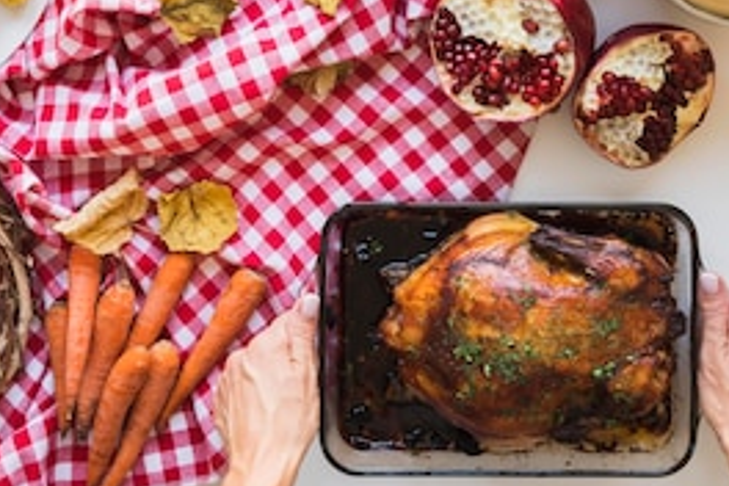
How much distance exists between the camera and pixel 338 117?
1.40 meters

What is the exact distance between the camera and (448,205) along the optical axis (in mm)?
1330

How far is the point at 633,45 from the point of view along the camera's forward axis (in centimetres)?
127

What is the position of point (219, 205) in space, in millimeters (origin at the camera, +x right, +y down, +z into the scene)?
(-144, -38, 1421)

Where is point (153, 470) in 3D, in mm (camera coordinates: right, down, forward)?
(-209, 226, 1446)

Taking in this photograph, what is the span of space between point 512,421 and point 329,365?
0.19 meters

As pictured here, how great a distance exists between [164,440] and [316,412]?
18 cm

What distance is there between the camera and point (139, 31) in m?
1.42

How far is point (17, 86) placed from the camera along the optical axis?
1434 mm

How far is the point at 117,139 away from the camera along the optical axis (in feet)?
4.54

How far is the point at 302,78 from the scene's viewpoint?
4.58 feet

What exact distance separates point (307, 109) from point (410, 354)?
0.89ft

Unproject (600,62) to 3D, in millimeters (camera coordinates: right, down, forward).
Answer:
(217, -166, 1284)

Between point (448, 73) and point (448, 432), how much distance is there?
0.35 metres

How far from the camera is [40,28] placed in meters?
1.41

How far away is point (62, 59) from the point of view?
139 centimetres

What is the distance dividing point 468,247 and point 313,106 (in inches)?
8.9

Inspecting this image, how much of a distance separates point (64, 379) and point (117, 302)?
92mm
